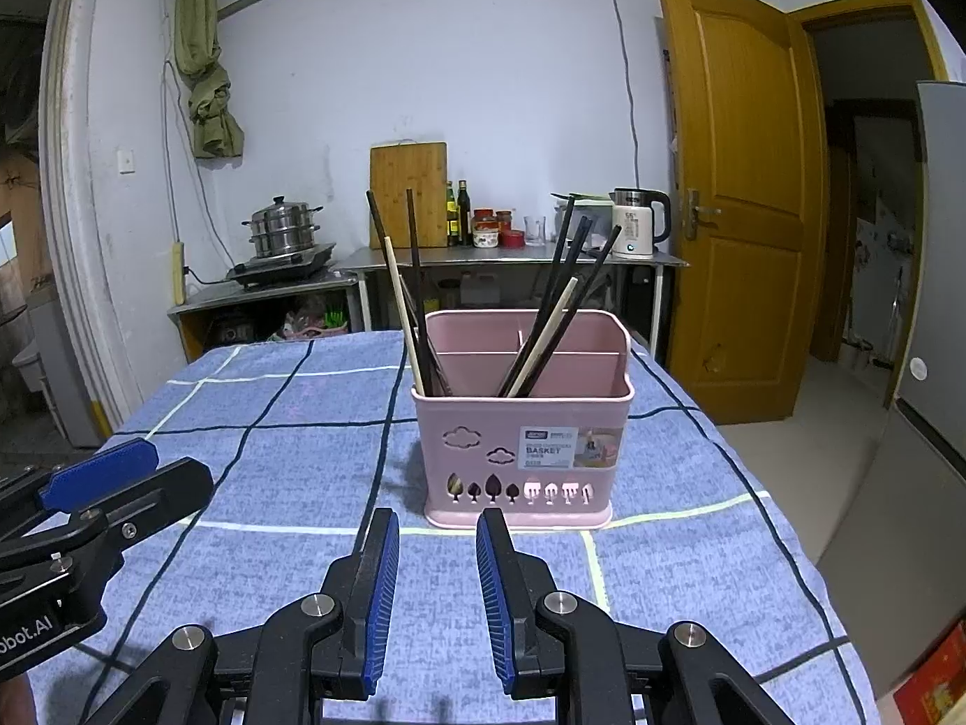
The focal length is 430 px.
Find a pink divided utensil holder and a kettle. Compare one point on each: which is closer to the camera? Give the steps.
Pink divided utensil holder: pixel (539, 458), depth ~ 28.2 cm
Kettle: pixel (632, 212), depth ~ 114.6 cm
Compare the depths: 28.2 < 114.6
Closer: pink divided utensil holder
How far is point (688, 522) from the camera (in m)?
0.28
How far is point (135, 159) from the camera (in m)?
1.01
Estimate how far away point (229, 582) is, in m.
0.28
